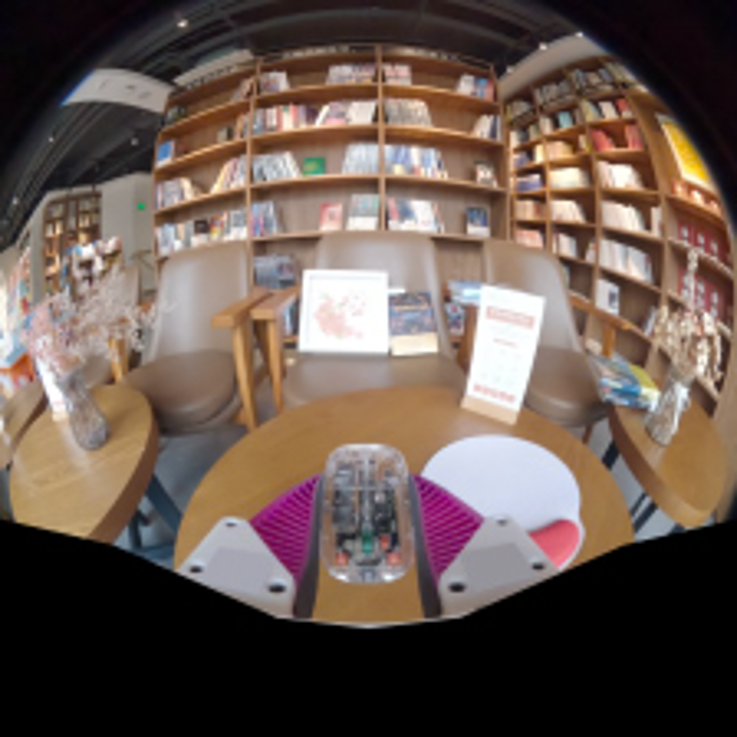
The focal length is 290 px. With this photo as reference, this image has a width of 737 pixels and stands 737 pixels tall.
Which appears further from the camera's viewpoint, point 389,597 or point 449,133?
point 449,133

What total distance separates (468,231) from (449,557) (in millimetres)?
2153

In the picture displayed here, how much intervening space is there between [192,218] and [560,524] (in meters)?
2.59

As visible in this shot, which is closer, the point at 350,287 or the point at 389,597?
the point at 389,597

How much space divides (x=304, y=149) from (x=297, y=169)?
0.29 metres

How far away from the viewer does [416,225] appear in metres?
1.71

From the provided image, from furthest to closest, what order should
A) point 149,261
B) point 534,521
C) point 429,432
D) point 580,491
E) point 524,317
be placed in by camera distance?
point 149,261 > point 429,432 > point 524,317 > point 580,491 > point 534,521

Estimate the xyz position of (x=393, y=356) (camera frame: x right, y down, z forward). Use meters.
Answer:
(0.079, -0.034, 0.936)

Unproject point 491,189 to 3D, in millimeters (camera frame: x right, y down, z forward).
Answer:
(863, -1250, 1596)

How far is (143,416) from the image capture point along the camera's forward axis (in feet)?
1.45

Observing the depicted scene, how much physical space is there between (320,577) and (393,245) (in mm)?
1040

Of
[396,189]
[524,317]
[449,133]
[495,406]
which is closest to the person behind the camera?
[524,317]

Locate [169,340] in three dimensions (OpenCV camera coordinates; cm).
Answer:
(-81.7, -11.0, 96.9)

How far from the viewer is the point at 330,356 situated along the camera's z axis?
0.93 meters

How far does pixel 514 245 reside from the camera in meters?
1.03

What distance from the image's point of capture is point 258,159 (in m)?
1.42

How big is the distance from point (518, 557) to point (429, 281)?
1.03m

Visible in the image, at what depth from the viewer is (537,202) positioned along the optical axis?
262.4cm

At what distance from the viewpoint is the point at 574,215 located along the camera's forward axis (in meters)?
1.94

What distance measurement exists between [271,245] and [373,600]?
2.19 m

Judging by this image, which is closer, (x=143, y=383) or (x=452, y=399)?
(x=452, y=399)

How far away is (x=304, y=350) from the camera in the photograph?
0.93 m

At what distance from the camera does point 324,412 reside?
0.49 m
